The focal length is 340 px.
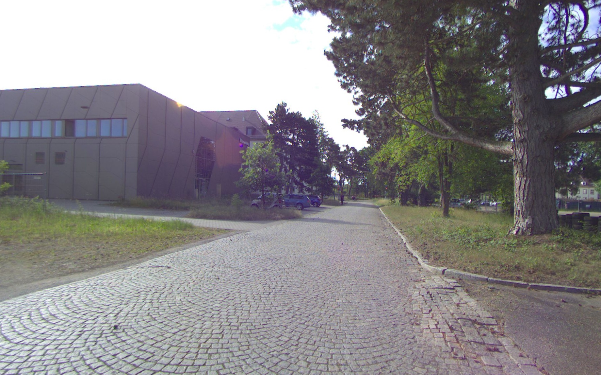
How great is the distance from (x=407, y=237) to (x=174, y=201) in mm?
17518

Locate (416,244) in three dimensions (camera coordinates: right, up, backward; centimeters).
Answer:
(331, -158, -967)

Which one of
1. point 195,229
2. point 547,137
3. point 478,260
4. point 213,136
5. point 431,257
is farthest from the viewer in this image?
point 213,136

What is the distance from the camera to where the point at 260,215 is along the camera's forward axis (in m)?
19.4

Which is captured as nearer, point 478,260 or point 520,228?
point 478,260

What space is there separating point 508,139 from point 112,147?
2987 cm

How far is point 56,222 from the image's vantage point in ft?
38.7

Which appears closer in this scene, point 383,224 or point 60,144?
point 383,224

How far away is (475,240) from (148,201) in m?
21.8

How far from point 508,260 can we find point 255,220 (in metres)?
12.1

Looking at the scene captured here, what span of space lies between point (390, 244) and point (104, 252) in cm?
779

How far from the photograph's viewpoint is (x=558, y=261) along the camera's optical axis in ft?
21.5

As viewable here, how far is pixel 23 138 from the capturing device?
31109 millimetres

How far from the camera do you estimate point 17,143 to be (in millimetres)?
31393

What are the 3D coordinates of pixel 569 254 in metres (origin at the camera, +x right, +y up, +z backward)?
(5.53, -1.34, -6.97)

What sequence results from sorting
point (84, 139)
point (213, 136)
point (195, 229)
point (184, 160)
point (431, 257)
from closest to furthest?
point (431, 257) → point (195, 229) → point (84, 139) → point (184, 160) → point (213, 136)

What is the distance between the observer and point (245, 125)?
2709 inches

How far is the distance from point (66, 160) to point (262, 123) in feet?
115

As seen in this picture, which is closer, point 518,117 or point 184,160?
point 518,117

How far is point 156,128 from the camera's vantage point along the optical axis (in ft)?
103

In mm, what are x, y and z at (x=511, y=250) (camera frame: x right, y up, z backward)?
(4659, -1331, -7464)

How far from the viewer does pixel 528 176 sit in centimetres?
904

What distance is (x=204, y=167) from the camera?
4109cm
